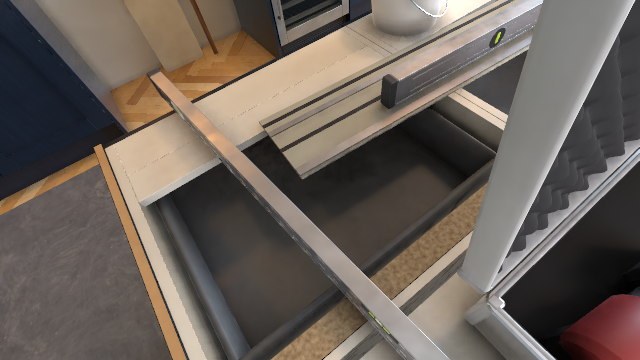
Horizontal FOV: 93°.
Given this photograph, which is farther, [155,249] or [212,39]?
[212,39]

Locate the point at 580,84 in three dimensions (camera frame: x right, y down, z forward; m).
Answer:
(0.114, -0.042, 0.134)

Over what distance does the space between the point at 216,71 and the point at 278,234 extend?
6.284 feet

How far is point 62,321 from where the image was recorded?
1.280 meters

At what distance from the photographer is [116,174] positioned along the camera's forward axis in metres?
0.552

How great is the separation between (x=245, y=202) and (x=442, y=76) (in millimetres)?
471

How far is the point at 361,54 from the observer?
0.681 m

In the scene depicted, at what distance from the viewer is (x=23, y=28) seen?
1.270 metres

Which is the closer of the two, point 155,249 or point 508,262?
point 508,262

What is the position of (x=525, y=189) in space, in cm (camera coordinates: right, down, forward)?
(12.7, 0.6, 18.9)

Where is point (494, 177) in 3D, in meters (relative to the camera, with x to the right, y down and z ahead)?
(0.117, -0.002, 0.205)

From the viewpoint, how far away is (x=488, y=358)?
34.3 cm

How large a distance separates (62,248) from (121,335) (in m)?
0.592

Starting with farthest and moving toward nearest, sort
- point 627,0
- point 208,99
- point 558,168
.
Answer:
point 208,99 → point 558,168 → point 627,0

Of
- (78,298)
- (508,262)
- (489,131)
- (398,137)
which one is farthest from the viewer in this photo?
(78,298)

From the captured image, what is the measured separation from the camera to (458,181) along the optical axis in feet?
2.048

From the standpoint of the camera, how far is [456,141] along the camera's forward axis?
1.952 feet

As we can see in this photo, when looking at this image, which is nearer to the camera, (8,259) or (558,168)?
(558,168)

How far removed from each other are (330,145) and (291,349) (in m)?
0.317

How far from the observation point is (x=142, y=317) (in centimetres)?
125.8

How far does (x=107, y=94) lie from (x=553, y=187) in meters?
2.389

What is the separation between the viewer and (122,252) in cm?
143.4

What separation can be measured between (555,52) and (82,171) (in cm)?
218.4
